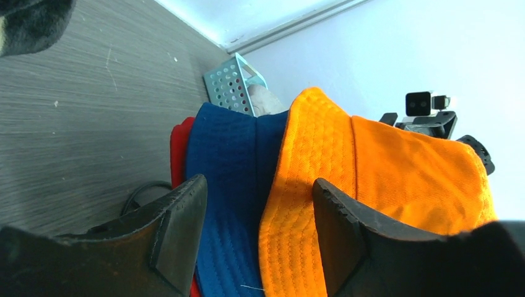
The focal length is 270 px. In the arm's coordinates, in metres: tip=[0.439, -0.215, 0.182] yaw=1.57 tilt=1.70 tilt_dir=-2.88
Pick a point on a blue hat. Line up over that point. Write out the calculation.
Blue hat: at (236, 139)
Spot straight below the gripper: (55, 259)
Gap right in the image ≈ -0.005 m, after correcting for the viewing angle (in raw pixels, the point is right of the landing spot)
Gap up in the image ≈ 0.049 m
Image right, in the arm's axes = (cos(yaw), sin(yaw)) = (cos(1.57), sin(1.57)) = (0.001, 1.000)
Image up, in the arm's axes = (-sin(yaw), cos(yaw)) = (-1.000, 0.001)
Move = gap right × image right + gap up × image up = -0.005 × (0.001, 1.000) + 0.049 × (-1.000, 0.001) = (-0.049, -0.005) m
Target = tip + move = (0.439, -0.215) + (-0.049, -0.005) = (0.390, -0.220) m
Length of the move = √((-0.049)² + (-0.005)²) = 0.049 m
Already lined up (within 0.02 m)? 0.049 ≥ 0.02, so no
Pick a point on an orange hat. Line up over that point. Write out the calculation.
Orange hat: at (414, 174)
Spot straight below the gripper: (55, 259)
Gap right in the image ≈ 0.049 m
Gap up in the image ≈ 0.014 m
Image right, in the arm's axes = (cos(yaw), sin(yaw)) = (cos(1.57), sin(1.57)) = (0.001, 1.000)
Image up, in the arm's axes = (-sin(yaw), cos(yaw)) = (-1.000, 0.001)
Move = gap right × image right + gap up × image up = 0.049 × (0.001, 1.000) + 0.014 × (-1.000, 0.001) = (-0.014, 0.049) m
Target = tip + move = (0.439, -0.215) + (-0.014, 0.049) = (0.425, -0.166) m
Length of the move = √((-0.014)² + 0.049²) = 0.051 m
Already lined up (within 0.02 m)? 0.051 ≥ 0.02, so no
